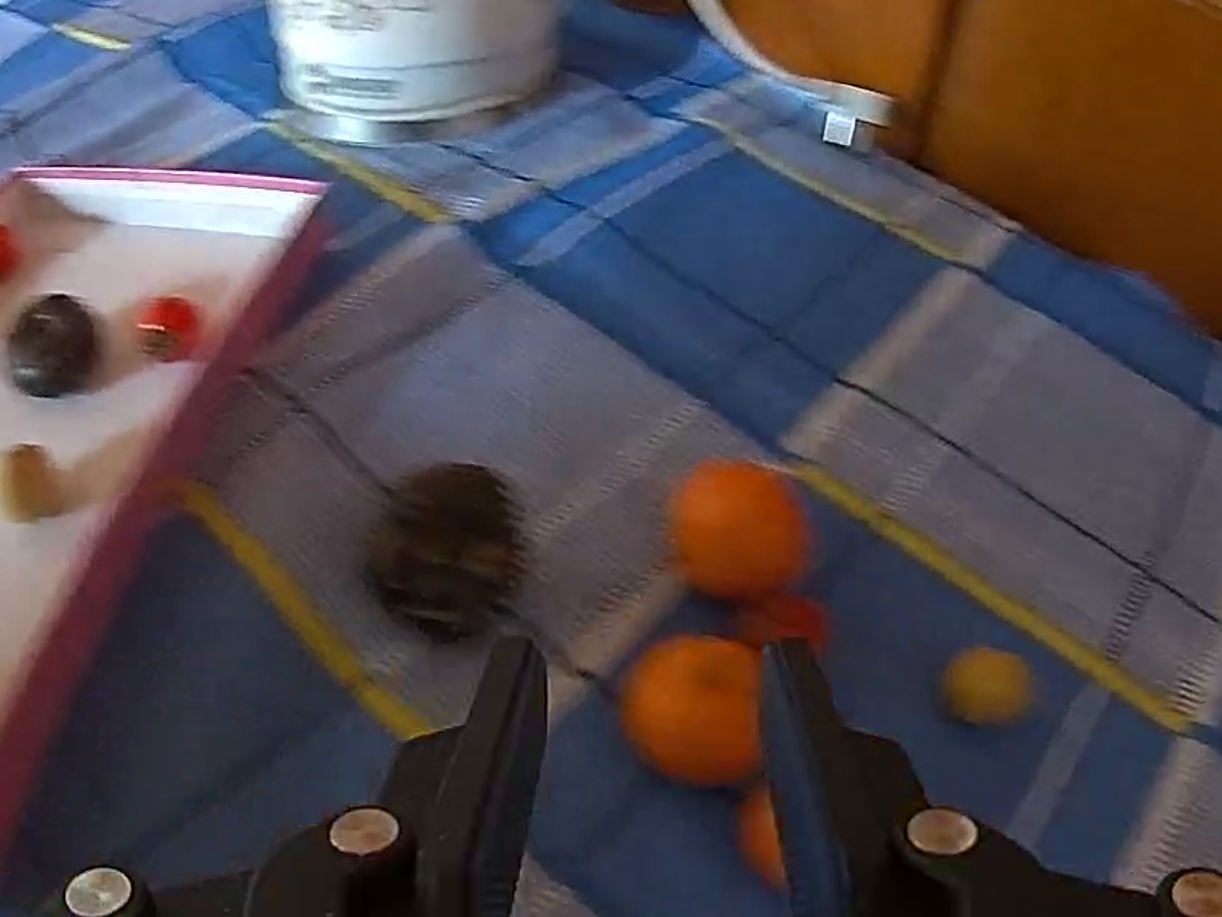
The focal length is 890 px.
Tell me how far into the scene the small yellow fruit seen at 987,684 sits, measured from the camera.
Around 23.8 cm
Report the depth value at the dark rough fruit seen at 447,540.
Around 24.0 cm
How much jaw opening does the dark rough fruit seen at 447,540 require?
Around 4.3 cm
